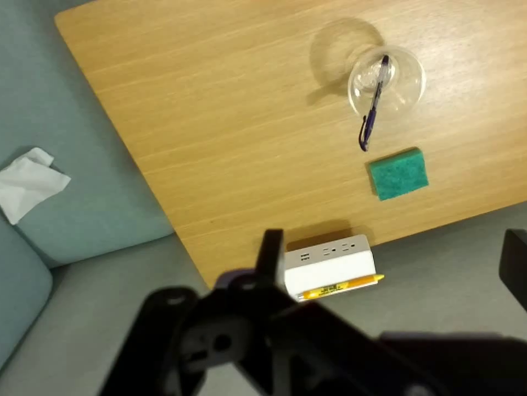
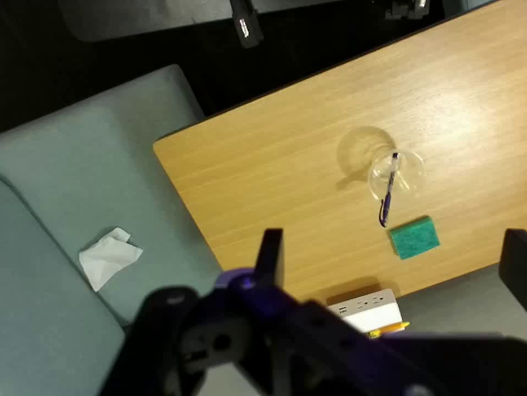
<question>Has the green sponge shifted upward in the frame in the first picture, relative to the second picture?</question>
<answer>yes</answer>
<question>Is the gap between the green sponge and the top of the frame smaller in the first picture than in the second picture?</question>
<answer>yes</answer>
